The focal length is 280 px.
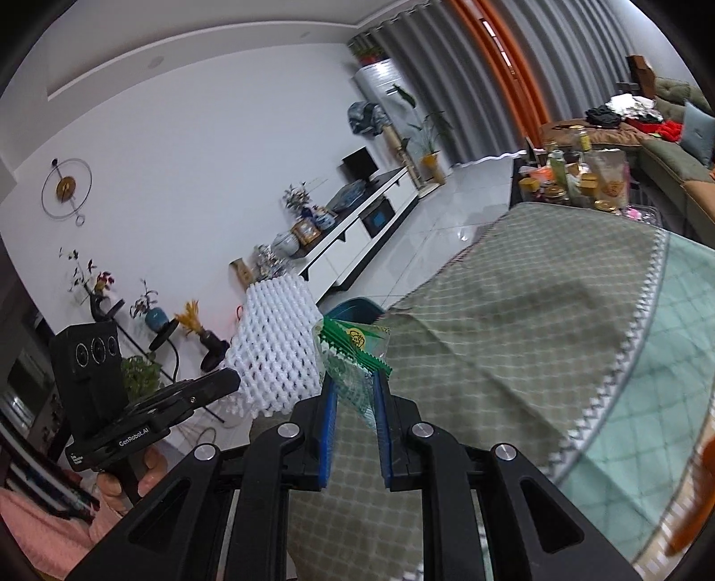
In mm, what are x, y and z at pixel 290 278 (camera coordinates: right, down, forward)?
(-54, -25, 231)

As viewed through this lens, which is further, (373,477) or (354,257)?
(354,257)

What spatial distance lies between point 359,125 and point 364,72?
2.543 feet

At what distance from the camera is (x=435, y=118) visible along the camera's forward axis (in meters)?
2.67

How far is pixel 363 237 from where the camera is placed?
6.856ft

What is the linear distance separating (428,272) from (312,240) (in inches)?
33.40

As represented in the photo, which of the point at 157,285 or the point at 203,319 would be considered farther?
the point at 203,319

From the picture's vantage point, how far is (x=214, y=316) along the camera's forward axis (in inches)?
63.37

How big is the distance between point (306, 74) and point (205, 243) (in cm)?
212.1

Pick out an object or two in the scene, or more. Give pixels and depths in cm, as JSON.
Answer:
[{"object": "green wrapper", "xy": [349, 355], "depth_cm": 11.2}]

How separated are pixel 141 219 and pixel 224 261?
0.65 m

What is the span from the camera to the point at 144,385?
1.09 meters

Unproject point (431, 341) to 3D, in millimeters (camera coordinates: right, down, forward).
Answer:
(66, 28, 225)

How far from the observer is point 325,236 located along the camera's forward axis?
187.8 centimetres

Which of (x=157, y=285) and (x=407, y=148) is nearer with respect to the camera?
(x=157, y=285)

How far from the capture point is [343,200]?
7.264 feet

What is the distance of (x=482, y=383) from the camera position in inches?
6.73

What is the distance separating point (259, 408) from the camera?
6.98 inches
